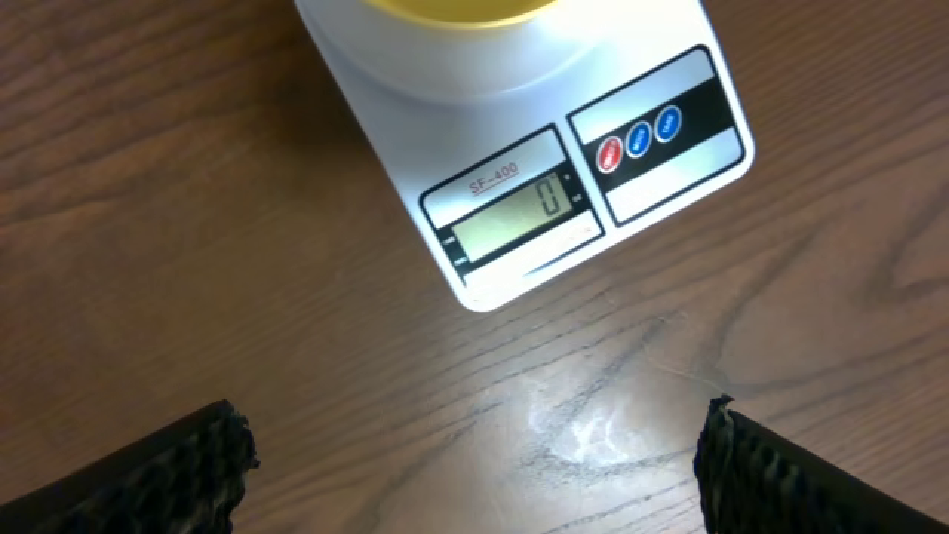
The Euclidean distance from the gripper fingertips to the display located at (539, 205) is 13.6 centimeters.
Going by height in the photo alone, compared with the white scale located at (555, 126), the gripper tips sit lower.
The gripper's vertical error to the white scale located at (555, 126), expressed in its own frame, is 3.6 centimeters up.
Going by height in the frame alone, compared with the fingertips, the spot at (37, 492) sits lower.
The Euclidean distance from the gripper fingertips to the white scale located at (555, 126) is 14.9 centimeters.
